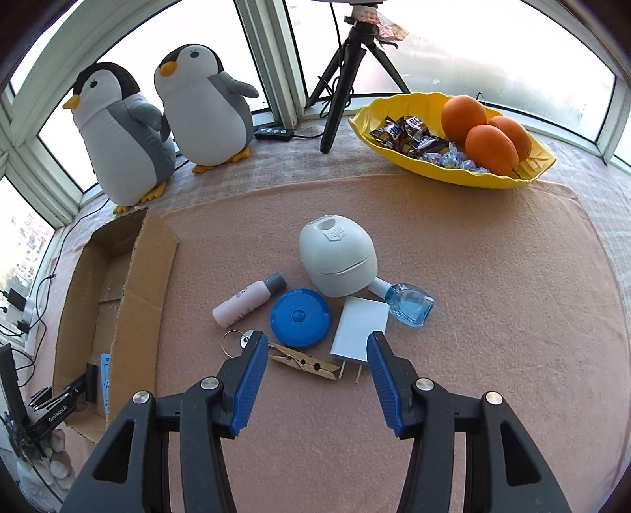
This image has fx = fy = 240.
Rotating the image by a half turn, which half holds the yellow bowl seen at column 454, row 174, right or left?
left

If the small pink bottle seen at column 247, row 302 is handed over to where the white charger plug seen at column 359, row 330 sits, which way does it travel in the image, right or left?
right

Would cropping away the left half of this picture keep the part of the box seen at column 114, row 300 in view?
no

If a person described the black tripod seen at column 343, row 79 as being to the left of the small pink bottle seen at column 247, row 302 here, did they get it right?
no

